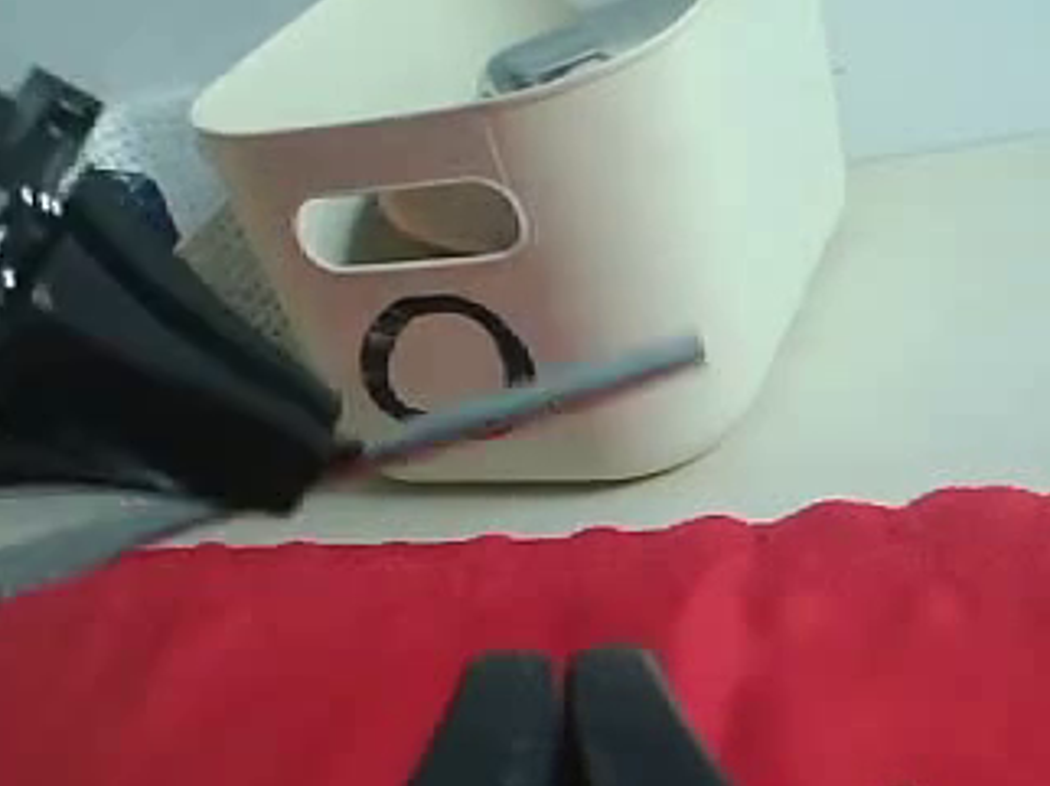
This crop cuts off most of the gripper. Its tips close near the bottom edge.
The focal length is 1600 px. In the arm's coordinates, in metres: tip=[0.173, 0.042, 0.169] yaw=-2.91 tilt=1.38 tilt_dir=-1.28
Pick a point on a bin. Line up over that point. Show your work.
Bin: at (637, 229)
Going straight down, the gripper lands: below the image
Offset right in the image ≈ -0.004 m
Offset up in the image ≈ 0.347 m
Image right, in the arm's axes = (cos(yaw), sin(yaw)) = (cos(-2.91), sin(-2.91)) = (-0.973, -0.230)
Image up, in the arm's axes = (-sin(yaw), cos(yaw)) = (0.230, -0.973)
Move = offset right · image right + offset up · image up = -0.004 · (-0.973, -0.230) + 0.347 · (0.230, -0.973) = (0.084, -0.337) m
Target = tip + move = (0.173, 0.042) + (0.084, -0.337) = (0.257, -0.295) m
Distance to move = √(0.084² + (-0.337)²) = 0.347 m
Lined up to begin with (within 0.02 m)? 0.347 ≥ 0.02, so no
